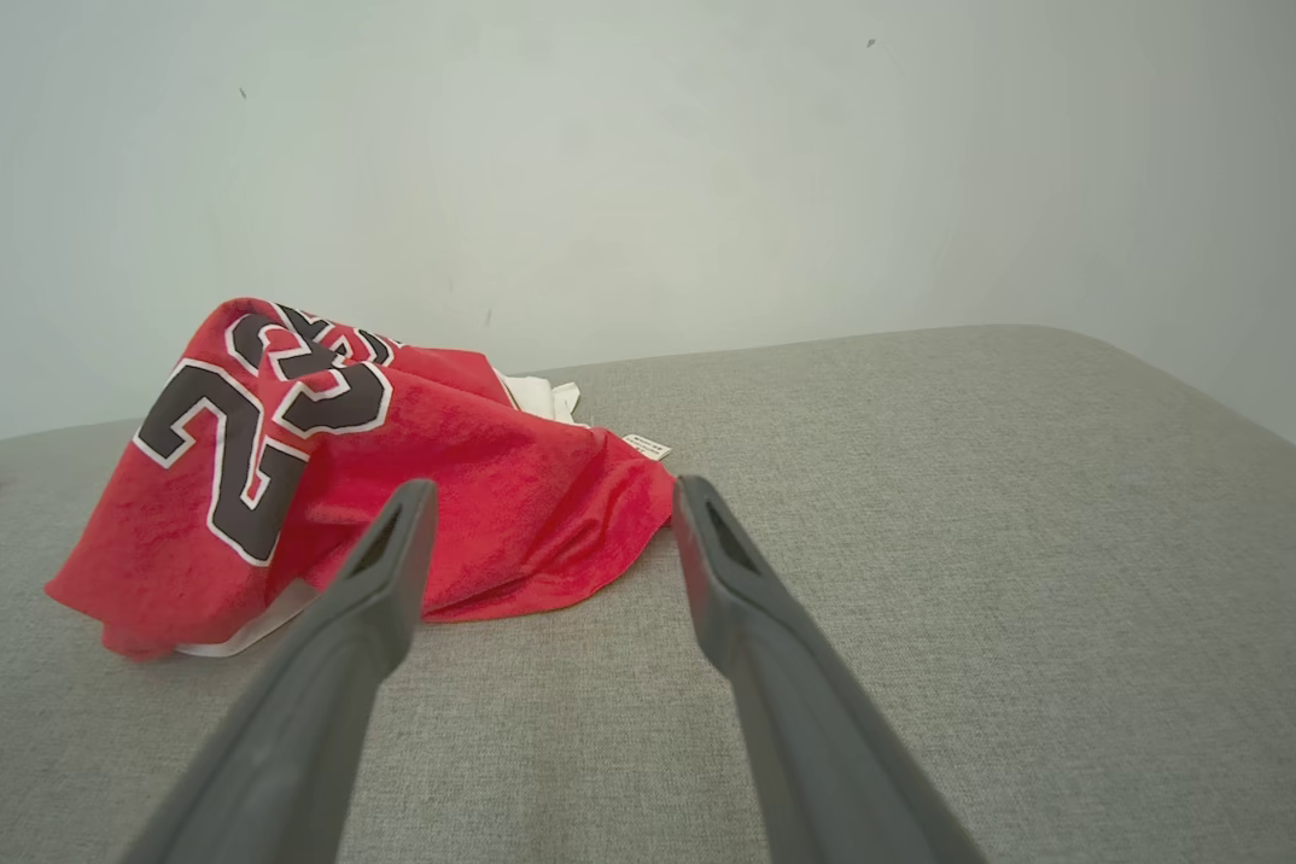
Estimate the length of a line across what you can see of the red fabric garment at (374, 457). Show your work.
Actual size ≈ 19.4 cm
Edge pixels: (106, 488), (607, 431)
Size in pixels = sqrt((607 - 106)^2 + (488 - 431)^2) = 504 px
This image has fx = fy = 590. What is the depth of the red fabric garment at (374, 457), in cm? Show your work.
Distance from the camera = focal length * actual size / size in pixels = 590 * 19.4 / 504 = 22.7 cm
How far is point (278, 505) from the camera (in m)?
0.219
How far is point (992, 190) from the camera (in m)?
0.536
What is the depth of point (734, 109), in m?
0.522
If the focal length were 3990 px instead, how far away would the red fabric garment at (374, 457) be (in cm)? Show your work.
Distance from the camera = focal length * actual size / size in pixels = 3990 * 19.4 / 504 = 153.6 cm
